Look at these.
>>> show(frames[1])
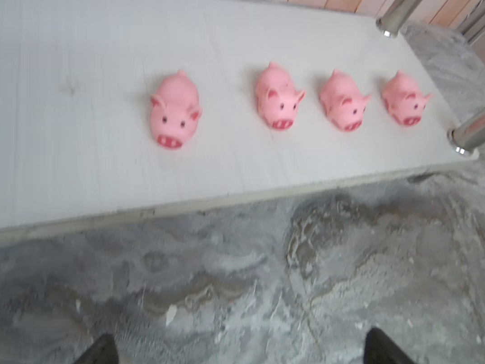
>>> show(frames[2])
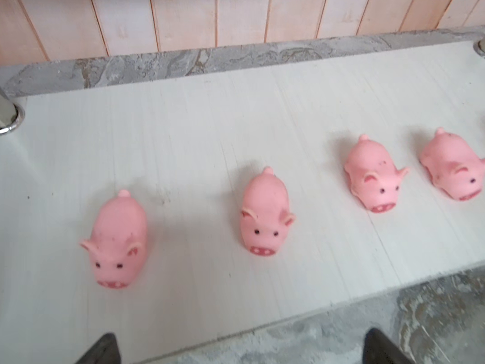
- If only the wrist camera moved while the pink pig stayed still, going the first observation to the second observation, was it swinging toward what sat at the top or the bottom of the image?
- The top.
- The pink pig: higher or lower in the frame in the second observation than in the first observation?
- Lower.
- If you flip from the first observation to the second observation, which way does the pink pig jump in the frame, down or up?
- Down.
